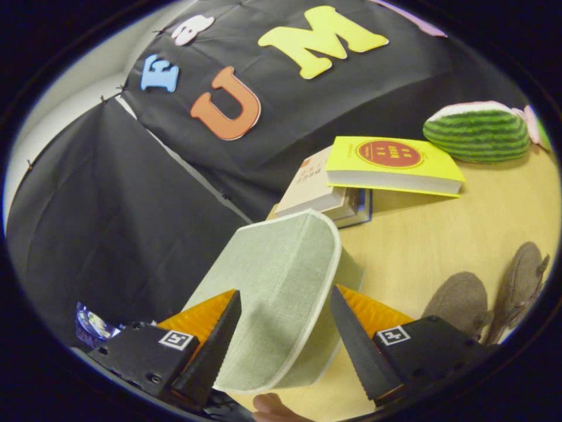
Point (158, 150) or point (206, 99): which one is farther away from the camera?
Point (158, 150).
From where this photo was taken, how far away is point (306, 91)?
18.7 inches from the camera.
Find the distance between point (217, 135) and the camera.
Point (217, 135) sits about 29.3 inches away.
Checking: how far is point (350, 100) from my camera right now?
17.4 inches.
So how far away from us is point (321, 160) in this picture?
Around 19.6 inches.
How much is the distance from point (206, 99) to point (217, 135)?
8.0 inches or so.
